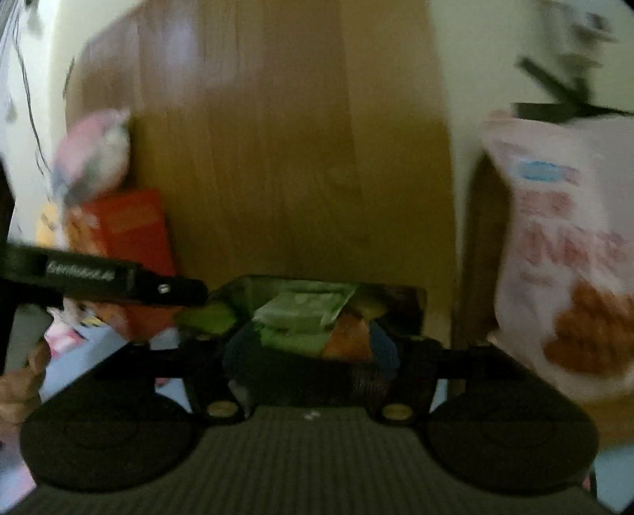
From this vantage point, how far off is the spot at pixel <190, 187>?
Roughly 15.0 inches.
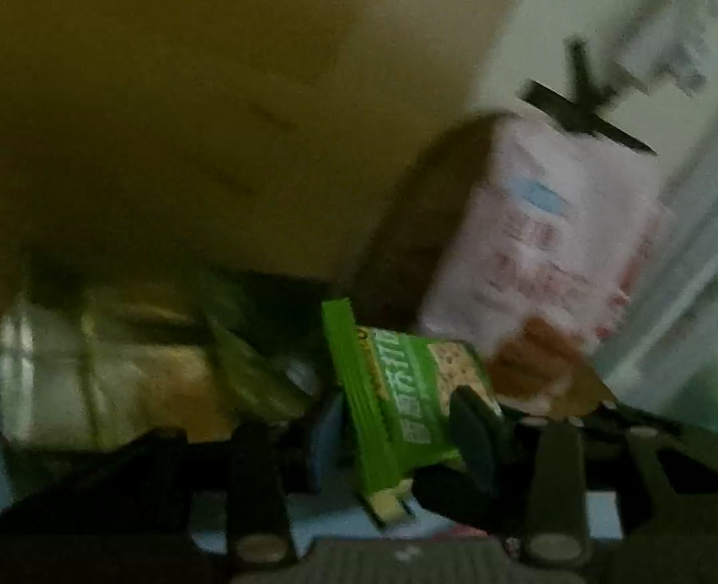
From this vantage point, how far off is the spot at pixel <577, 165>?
Roughly 12.7 inches.
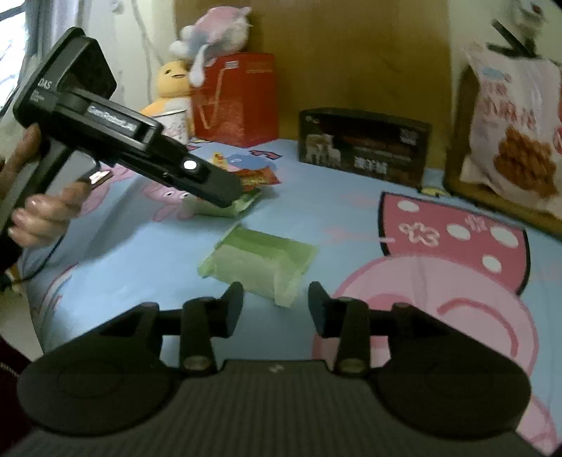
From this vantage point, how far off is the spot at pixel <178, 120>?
Roughly 20.9 inches.
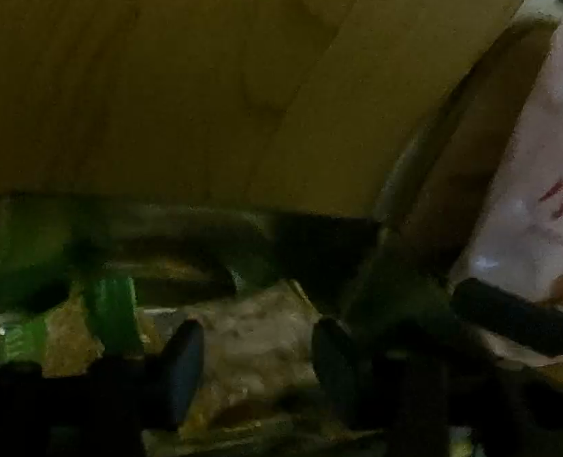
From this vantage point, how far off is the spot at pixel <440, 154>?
Roughly 12.0 inches.
